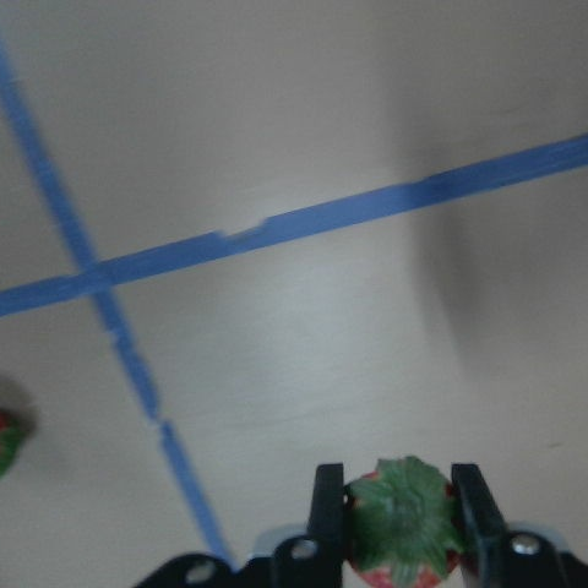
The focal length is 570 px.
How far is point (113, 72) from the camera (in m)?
0.19
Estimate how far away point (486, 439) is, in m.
0.22
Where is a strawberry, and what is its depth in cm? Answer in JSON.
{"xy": [406, 539], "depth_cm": 13.1}
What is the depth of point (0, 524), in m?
0.26
